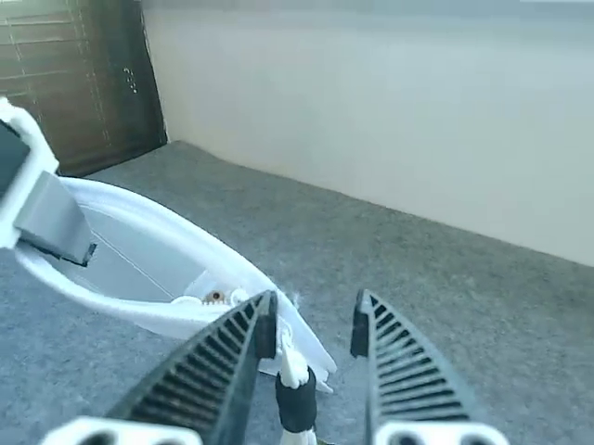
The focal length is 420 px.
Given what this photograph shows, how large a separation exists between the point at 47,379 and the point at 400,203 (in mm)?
418

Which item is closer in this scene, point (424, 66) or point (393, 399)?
point (393, 399)

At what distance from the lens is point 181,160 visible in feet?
2.332

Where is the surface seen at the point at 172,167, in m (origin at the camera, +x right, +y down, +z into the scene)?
(-0.223, -0.091, 0.687)

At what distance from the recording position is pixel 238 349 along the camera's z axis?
10.4 centimetres

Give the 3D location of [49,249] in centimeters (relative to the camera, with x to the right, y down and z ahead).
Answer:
(-11.0, 1.2, 17.9)

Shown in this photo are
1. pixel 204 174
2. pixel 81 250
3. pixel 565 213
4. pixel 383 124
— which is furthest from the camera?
pixel 204 174

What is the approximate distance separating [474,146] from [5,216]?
427 mm

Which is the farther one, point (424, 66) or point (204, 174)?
point (204, 174)

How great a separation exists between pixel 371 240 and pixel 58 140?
0.512 m

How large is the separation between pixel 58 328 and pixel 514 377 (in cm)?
38.4

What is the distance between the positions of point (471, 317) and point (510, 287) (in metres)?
0.065

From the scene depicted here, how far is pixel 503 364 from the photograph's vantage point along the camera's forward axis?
33.0 centimetres

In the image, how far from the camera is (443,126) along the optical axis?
466 millimetres

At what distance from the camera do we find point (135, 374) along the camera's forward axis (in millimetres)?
329

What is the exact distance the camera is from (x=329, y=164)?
590mm

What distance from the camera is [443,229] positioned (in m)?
0.502

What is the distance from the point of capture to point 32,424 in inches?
11.46

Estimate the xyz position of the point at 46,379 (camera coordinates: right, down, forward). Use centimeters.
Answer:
(-20.2, 12.2, 32.5)

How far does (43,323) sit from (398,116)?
1.389 ft

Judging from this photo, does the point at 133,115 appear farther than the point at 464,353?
Yes

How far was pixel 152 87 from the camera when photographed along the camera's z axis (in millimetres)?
734

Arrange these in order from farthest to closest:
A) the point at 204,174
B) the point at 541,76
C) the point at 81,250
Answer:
the point at 204,174, the point at 541,76, the point at 81,250
